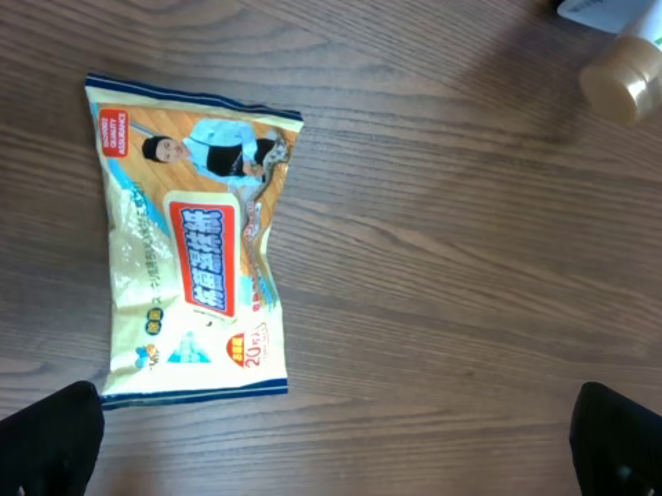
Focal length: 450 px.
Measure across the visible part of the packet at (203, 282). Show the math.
True size: about 21.8 cm
Edge pixels: (193, 94), (210, 398)
Size in the image = sqrt((210 - 193)^2 + (398 - 94)^2) = 304 px
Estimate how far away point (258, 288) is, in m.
0.321
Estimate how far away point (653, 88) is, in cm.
26.2
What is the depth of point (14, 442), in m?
0.071
